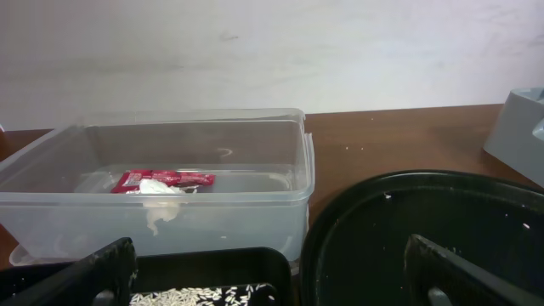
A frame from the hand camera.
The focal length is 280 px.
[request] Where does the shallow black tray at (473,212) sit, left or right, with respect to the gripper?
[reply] From what I can see, right.
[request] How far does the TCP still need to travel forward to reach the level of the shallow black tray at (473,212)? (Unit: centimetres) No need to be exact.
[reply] Looks like 20 cm.
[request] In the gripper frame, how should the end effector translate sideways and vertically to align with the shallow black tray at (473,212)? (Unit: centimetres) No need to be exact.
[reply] It's 25 cm right and 14 cm down in the gripper's frame.
